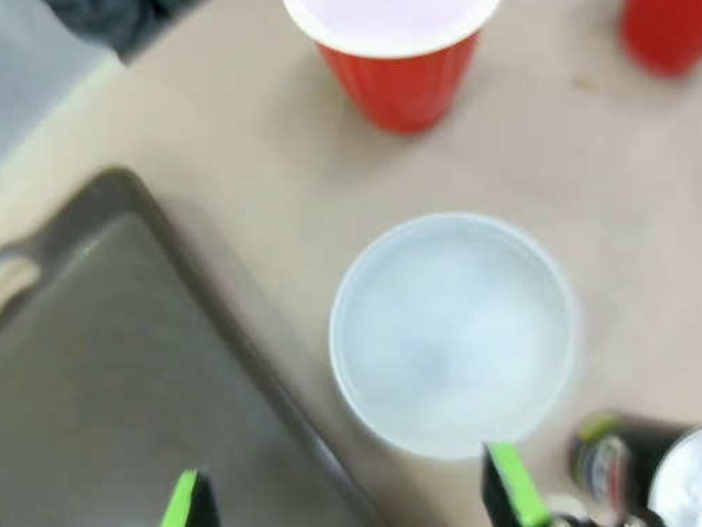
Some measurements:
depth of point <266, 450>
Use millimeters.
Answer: About 253 millimeters
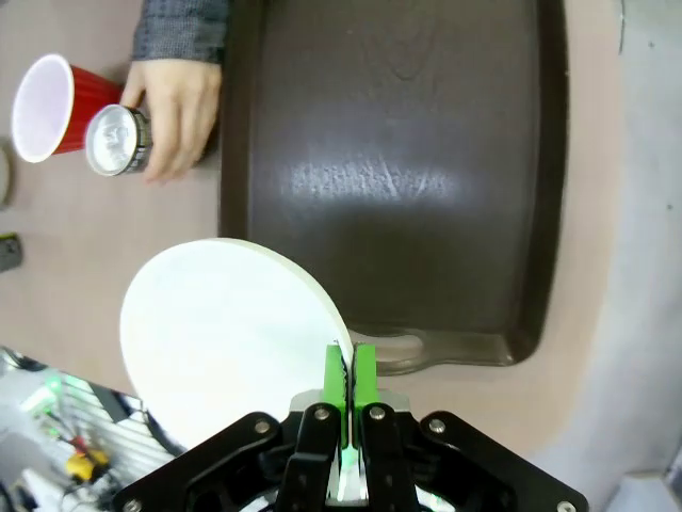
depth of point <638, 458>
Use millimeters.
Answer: About 1293 millimeters
